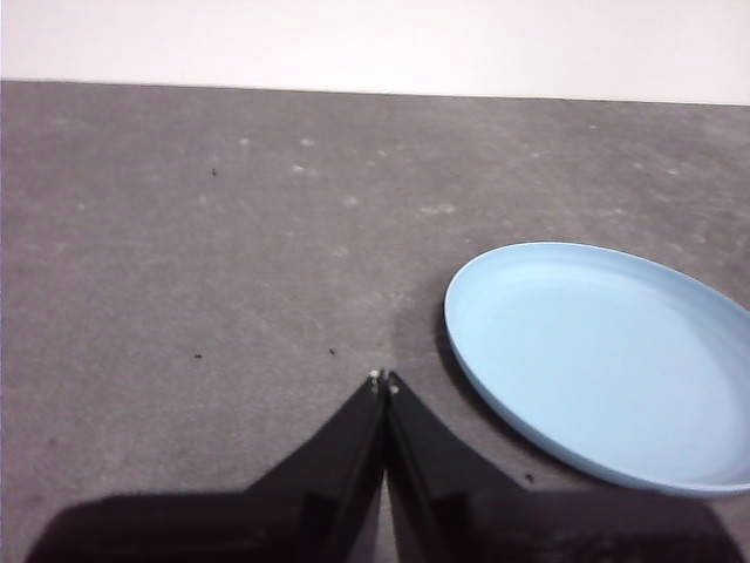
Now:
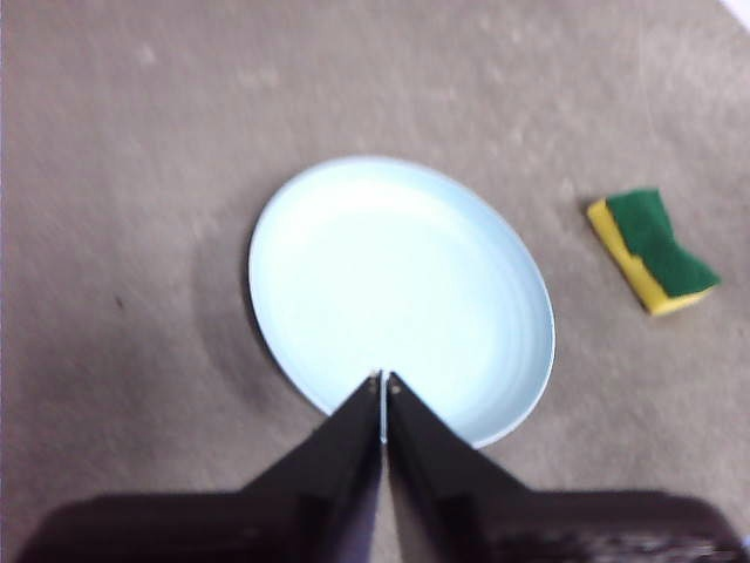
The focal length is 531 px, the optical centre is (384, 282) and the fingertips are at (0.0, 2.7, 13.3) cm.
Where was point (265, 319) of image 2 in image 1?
[465, 362]
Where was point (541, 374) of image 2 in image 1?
out of view
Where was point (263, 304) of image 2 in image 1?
[461, 351]
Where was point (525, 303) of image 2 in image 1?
out of view
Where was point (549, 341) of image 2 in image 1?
out of view
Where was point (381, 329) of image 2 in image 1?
[588, 385]
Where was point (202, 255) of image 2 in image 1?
[400, 321]
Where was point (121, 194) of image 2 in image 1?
[333, 280]
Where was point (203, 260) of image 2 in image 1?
[401, 325]
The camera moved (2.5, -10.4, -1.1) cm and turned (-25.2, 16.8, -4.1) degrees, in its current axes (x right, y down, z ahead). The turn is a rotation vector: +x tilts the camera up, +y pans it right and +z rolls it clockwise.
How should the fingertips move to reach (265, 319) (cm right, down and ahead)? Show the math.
Match in image 1: (465, 362)
Lens distortion: small
Corrected for the turn = (465, 362) rotated by (25.2, -16.8, 4.1) degrees = (308, 122)
Shift in y = 122 - 319 = -197 px
Pixels from centre = 122 - 282 = -160 px
Depth = (focal length · move down - pixels from centre · move ahead) / shift = (531 · (-10.4) - (-160) · (-1.1)) / (-197) = (-5522.4 - 176) / (-197) = -5698.4 / (-197) = 28.9 cm
Right of the camera = (x - centre x) · depth / focal length = (265 - 384) · 28.9 / 531 = -6.5 cm
Down from the camera = (y - centre y) · depth / focal length = (319 - 282) · 28.9 / 531 = 2.0 cm
Offset = (right, down, depth) - fingertips = (-6.5, 2.0, 28.9) - (0.0, 2.7, 13.3) = (-6.5, -0.7, 15.6) cm
Would the fingertips close on that exact spot? no
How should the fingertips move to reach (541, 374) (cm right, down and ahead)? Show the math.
Match in image 1: out of view, so can't triangulate
Estimated depth ≈ 33.9 cm
Right of the camera = (x - centre x) · depth / focal length = (541 - 384) · 33.9 / 531 = 10.0 cm
Down from the camera = (y - centre y) · depth / focal length = (374 - 282) · 33.9 / 531 = 5.9 cm
Offset = (right, down, depth) - fingertips = (10.0, 5.9, 33.9) - (0.0, 2.7, 13.3) = (10.0, 3.2, 20.6) cm
Would the fingertips close on that exact spot? no
